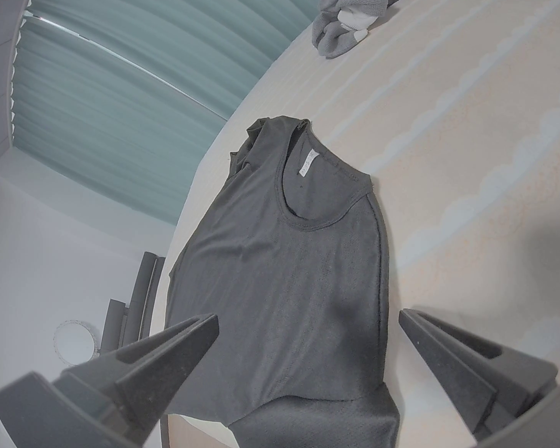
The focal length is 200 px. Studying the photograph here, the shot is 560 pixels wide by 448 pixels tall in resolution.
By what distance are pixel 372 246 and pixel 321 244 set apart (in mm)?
47

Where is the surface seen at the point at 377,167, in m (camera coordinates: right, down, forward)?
(0.078, -0.045, 0.145)

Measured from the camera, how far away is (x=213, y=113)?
4.926 ft

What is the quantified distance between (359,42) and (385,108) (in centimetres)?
22.6

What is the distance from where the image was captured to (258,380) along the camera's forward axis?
0.15 metres

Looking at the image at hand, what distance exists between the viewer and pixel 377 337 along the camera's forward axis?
0.09m

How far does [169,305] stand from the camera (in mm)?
508

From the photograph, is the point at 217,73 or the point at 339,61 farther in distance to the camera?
the point at 217,73

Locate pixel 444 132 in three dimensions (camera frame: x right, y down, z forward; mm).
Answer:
(115, -65, 104)

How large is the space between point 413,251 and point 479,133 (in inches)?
3.59

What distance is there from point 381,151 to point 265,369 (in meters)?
0.21

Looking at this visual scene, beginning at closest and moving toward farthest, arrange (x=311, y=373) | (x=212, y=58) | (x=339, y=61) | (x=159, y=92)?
(x=311, y=373) < (x=339, y=61) < (x=212, y=58) < (x=159, y=92)

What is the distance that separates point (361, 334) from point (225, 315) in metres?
0.18

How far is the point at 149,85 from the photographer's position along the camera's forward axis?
1248 millimetres

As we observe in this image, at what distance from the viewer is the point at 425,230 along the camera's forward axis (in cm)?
9.9

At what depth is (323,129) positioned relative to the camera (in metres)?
0.23

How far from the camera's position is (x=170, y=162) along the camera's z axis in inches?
73.72

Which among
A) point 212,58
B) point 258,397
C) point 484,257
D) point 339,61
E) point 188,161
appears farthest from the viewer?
point 188,161

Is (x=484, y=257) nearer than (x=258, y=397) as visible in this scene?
Yes

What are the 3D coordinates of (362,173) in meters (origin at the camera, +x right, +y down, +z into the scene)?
(0.067, -0.041, 0.150)

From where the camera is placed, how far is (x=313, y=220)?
0.585 ft

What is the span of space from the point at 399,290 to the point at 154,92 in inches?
77.78

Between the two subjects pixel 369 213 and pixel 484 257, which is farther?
pixel 369 213
